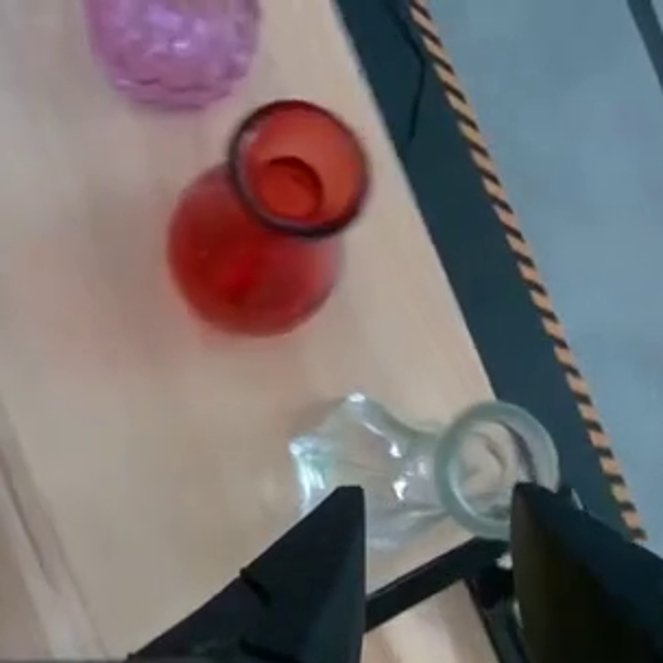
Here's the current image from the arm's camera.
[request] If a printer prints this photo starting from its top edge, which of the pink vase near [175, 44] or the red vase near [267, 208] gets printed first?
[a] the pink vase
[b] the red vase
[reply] a
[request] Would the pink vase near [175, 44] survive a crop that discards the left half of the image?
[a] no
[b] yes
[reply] a
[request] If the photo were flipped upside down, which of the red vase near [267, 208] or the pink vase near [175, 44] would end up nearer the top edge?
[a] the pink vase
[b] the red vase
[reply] b
